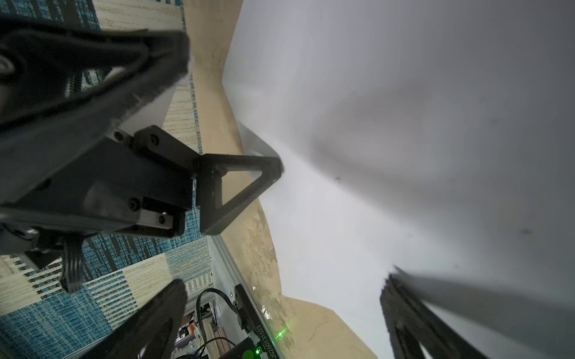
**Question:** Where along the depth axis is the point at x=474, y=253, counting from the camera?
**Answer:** about 2.6 inches

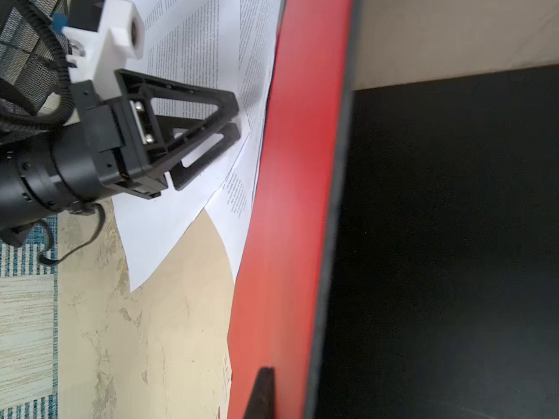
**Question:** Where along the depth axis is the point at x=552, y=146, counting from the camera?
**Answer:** about 6.2 inches

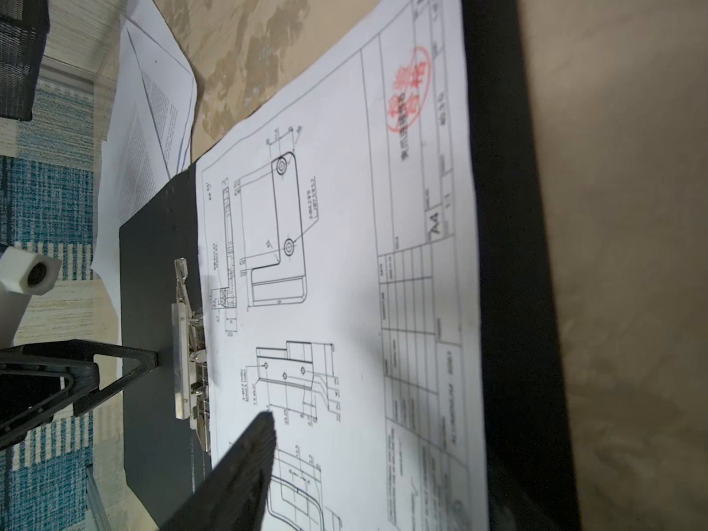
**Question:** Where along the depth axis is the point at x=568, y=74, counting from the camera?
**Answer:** about 3.0 inches

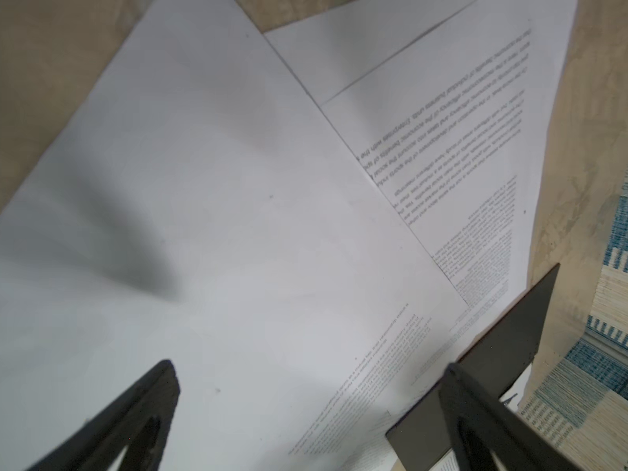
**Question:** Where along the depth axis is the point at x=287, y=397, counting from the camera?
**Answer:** about 7.0 inches

